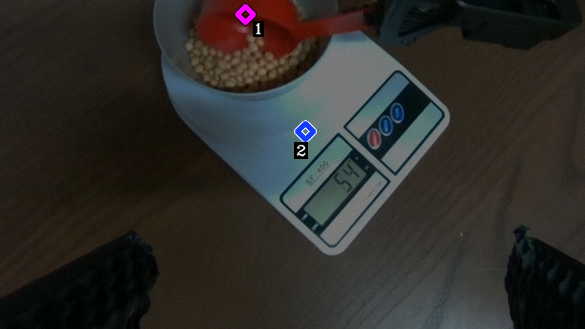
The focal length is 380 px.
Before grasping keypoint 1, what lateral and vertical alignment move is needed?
Left 5.3 centimeters and up 3.0 centimeters.
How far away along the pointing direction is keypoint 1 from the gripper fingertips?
17.1 centimeters.
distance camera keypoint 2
29.1 centimeters.
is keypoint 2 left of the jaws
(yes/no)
Yes.
